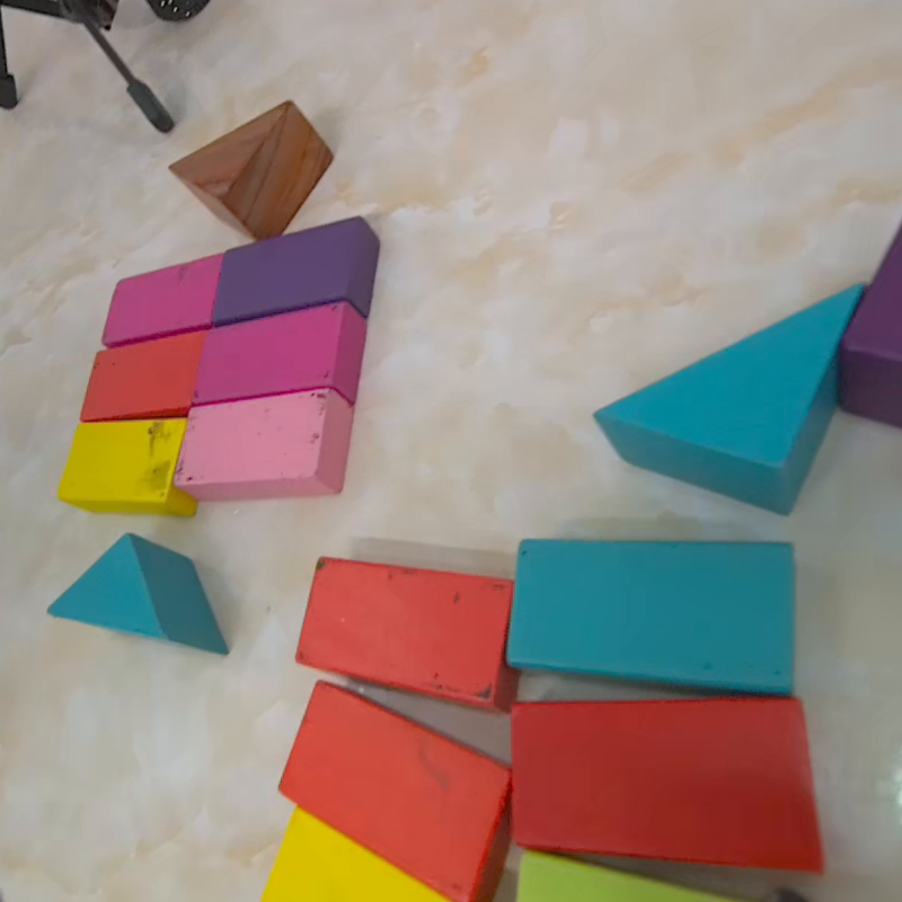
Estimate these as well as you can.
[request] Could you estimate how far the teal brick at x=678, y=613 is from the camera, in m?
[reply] 0.166 meters or so.
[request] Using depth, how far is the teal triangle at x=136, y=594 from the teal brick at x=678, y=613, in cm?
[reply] About 15.3 centimeters, straight-line.
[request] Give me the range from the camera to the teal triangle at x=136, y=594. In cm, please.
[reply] About 23.0 centimeters from the camera.
